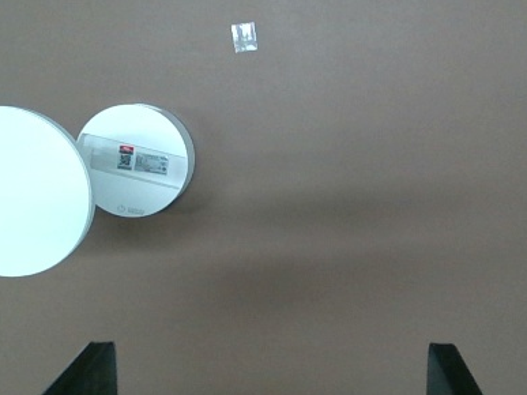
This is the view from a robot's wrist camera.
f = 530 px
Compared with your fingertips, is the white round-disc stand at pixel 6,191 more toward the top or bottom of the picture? top
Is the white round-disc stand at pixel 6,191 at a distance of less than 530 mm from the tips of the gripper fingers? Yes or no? yes
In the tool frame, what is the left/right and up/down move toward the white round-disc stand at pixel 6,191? left 191 mm and up 22 mm
